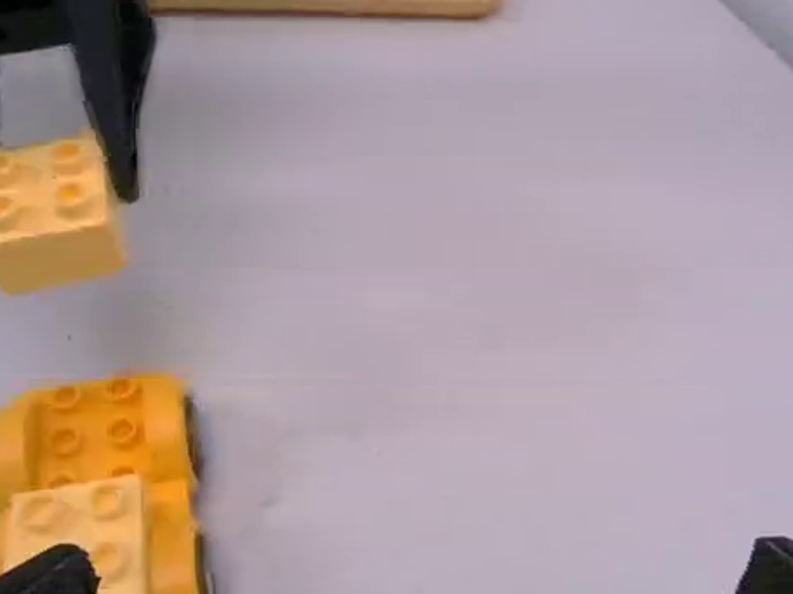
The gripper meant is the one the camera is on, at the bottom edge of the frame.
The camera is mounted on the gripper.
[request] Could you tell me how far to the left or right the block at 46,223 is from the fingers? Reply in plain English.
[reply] Centering the tool tip on the block at 46,223 calls for a sideways translation of 0.088 meters to the left.
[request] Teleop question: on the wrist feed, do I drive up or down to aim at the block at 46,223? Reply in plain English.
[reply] From the wrist cam's viewpoint, getting the tool on the block at 46,223 means going up.
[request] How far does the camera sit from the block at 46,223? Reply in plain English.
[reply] The depth of the block at 46,223 is 0.159 meters.
